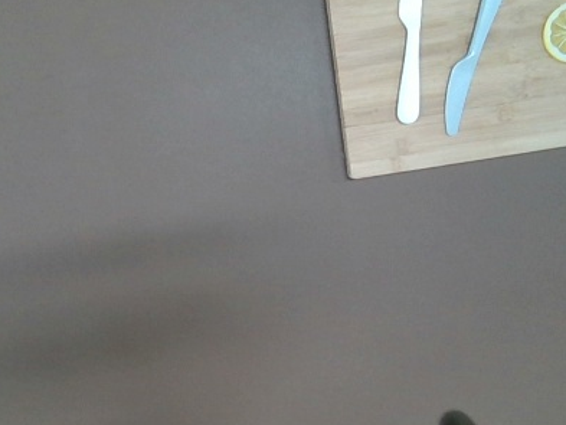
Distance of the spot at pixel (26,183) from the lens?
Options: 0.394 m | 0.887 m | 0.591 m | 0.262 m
0.591 m

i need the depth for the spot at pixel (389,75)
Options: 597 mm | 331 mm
597 mm

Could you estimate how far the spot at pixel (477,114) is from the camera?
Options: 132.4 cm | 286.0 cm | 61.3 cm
61.3 cm

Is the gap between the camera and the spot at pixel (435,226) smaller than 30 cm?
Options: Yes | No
No

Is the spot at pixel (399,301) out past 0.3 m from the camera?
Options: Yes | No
Yes

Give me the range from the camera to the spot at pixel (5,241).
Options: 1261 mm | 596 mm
596 mm

